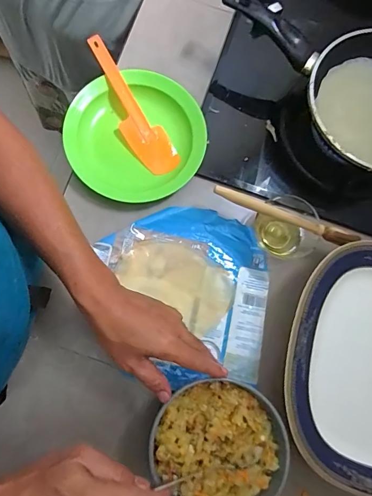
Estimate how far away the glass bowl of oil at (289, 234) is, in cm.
53.0
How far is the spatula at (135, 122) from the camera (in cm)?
54.8
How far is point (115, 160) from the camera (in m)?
0.526
